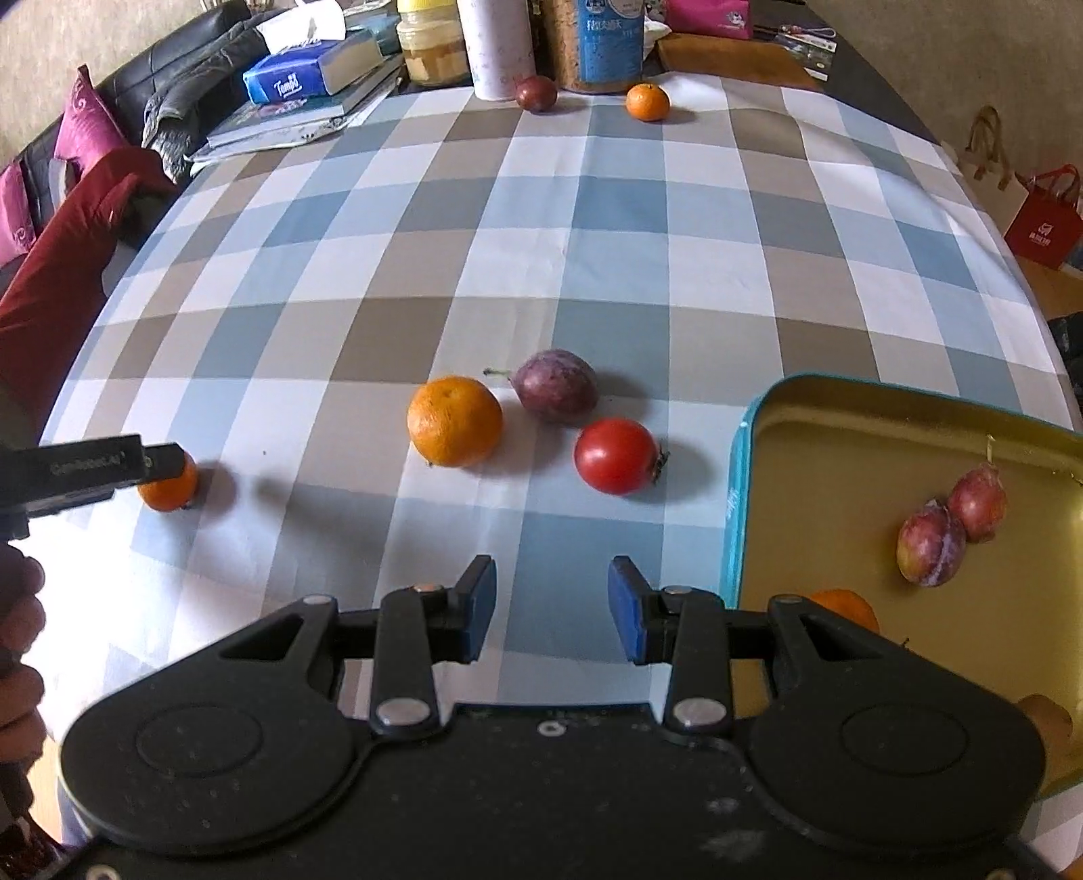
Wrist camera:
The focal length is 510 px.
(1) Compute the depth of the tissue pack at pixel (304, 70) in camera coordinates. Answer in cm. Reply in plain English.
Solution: It's roughly 41.0 cm from the lens.
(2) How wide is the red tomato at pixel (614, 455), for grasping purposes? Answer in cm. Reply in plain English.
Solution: Approximately 3.5 cm.
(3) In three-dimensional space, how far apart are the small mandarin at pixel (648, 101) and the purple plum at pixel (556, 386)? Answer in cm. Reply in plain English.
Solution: Somewhere around 31.1 cm.
